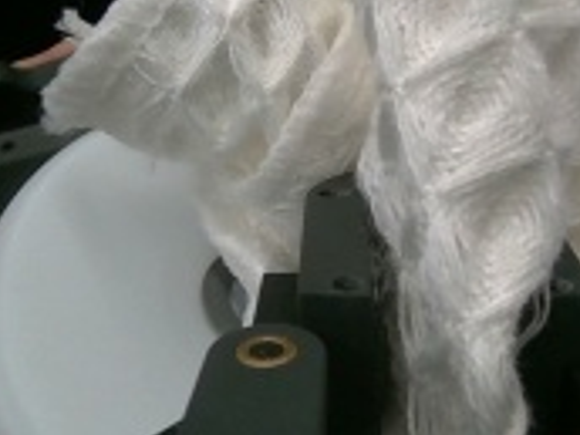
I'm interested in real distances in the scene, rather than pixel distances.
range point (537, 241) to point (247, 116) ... 5.0 cm
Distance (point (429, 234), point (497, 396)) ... 1.8 cm
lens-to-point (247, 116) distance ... 10.9 cm
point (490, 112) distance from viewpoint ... 7.5 cm
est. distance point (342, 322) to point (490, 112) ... 2.7 cm
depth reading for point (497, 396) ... 7.3 cm
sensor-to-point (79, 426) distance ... 11.3 cm
